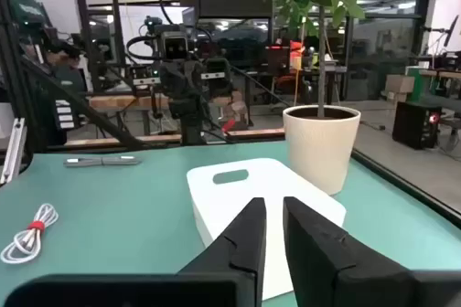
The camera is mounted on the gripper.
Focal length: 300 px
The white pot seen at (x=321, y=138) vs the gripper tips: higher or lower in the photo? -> The white pot seen at (x=321, y=138) is higher in the photo.
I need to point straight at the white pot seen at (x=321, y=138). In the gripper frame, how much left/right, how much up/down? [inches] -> It's 4 in to the right and 3 in down.
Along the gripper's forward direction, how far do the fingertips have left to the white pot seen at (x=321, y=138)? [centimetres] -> 35 cm or so.
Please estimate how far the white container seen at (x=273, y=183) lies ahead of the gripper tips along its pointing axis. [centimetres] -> Roughly 31 cm.
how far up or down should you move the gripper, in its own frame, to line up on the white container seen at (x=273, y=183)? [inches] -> Move the gripper 5 in down.
